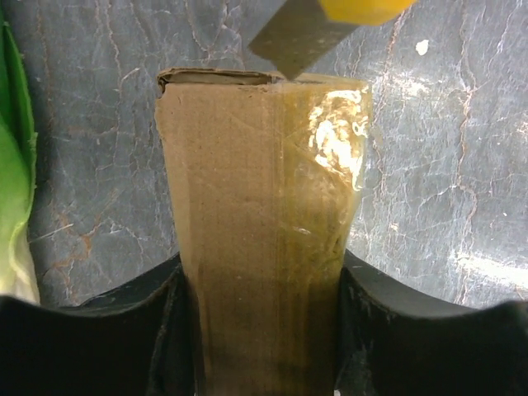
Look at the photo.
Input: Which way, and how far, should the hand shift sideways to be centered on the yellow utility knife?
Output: Right: 0.3 in.
